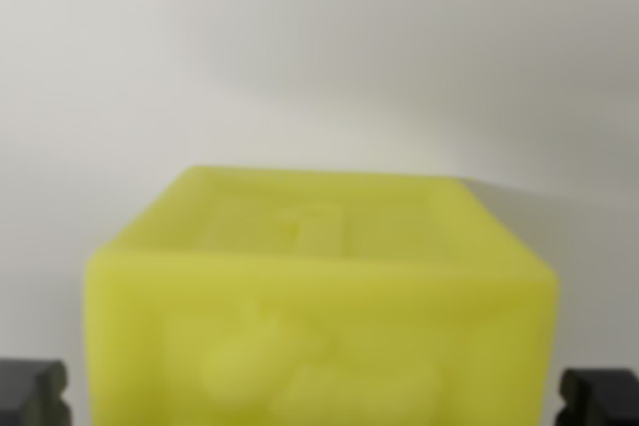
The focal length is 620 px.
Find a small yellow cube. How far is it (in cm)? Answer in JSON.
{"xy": [315, 341], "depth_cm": 7.6}
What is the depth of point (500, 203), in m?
0.120
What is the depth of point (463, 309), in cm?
7.5
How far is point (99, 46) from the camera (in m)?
0.112
